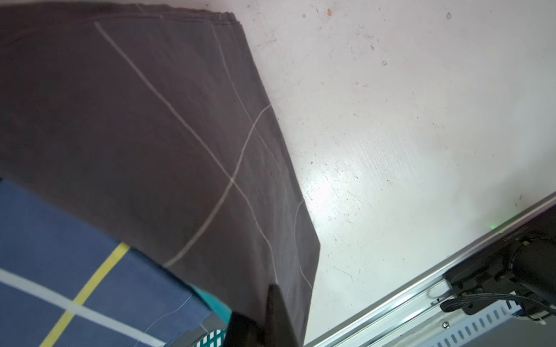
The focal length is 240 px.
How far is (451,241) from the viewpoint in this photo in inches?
12.81

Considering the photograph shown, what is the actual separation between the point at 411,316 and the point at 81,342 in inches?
15.47

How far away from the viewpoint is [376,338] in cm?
35.5

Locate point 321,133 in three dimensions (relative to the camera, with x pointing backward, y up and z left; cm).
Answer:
(-26.6, 4.3, -4.7)

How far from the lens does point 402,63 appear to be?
0.257m

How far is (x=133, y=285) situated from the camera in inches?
8.28

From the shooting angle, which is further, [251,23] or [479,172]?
[479,172]

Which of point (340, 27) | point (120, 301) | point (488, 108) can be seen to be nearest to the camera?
point (120, 301)

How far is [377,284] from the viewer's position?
1.081 ft

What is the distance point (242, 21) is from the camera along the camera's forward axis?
227 millimetres

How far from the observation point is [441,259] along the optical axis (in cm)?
33.1

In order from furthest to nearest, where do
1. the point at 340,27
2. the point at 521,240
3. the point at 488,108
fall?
the point at 521,240 → the point at 488,108 → the point at 340,27

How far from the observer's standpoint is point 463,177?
0.991 ft

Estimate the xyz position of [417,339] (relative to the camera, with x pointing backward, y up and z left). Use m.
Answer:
(-0.357, -0.219, -0.195)

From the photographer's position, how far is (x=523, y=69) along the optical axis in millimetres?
276

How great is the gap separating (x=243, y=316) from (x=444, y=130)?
11.92 inches

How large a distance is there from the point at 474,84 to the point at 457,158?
78mm

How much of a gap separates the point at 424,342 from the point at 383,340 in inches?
2.36

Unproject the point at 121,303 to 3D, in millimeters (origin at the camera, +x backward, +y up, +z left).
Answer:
(-215, -114, 147)

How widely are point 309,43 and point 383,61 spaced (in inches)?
3.17

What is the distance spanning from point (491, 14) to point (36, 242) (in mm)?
476

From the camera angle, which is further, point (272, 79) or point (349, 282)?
point (349, 282)
